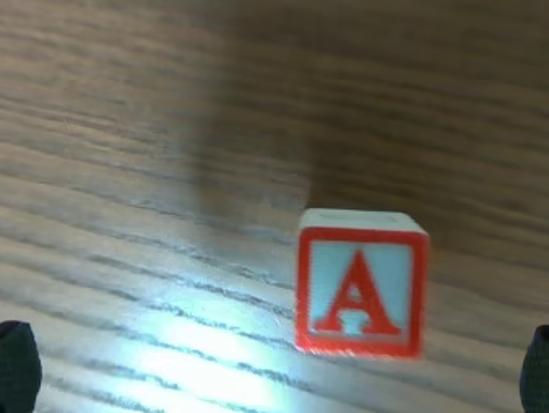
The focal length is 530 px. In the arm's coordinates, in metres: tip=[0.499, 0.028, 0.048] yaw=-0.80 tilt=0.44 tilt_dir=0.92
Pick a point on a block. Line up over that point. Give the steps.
Block: pixel (363, 247)
Spot straight below the gripper: (285, 278)
Offset right in the picture ≈ 0.019 m
Offset up in the picture ≈ 0.015 m
Picture right, in the arm's axes = (cos(yaw), sin(yaw)) = (cos(-0.80), sin(-0.80)) = (0.697, -0.717)
Picture up, in the arm's axes = (-sin(yaw), cos(yaw)) = (0.717, 0.697)
Move = offset right · picture right + offset up · picture up = 0.019 · (0.697, -0.717) + 0.015 · (0.717, 0.697) = (0.024, -0.003) m
Target = tip + move = (0.499, 0.028) + (0.024, -0.003) = (0.523, 0.025) m
Distance to move = √(0.024² + (-0.003)²) = 0.024 m
Lined up before moving (within 0.02 m)? 0.024 ≥ 0.02, so no
